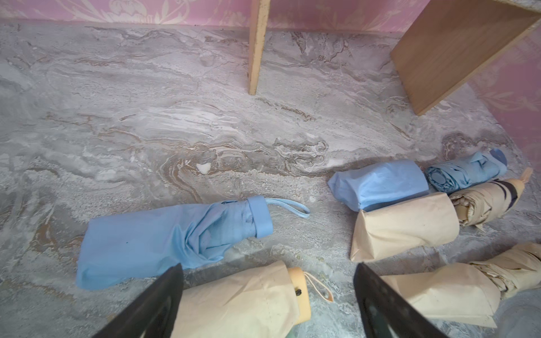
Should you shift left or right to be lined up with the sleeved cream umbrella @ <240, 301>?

left

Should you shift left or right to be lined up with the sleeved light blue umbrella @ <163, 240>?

left

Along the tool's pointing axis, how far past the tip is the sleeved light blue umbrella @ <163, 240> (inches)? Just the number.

3.3

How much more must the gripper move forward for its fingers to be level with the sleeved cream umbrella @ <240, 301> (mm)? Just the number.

53

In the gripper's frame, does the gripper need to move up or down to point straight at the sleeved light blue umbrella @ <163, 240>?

down

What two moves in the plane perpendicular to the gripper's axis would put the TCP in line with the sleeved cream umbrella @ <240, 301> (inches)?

left: 1.1, then down: 4.6

